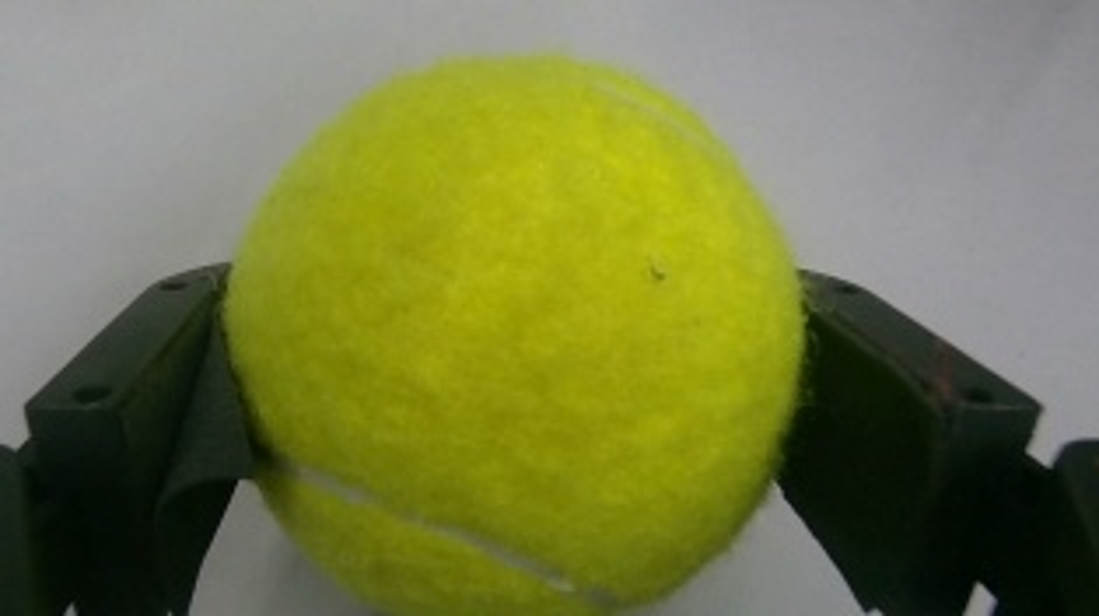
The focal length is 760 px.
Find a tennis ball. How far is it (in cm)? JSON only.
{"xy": [516, 292], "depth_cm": 6.9}
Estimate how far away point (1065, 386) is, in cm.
14.1
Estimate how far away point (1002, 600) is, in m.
0.07
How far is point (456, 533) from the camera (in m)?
0.07
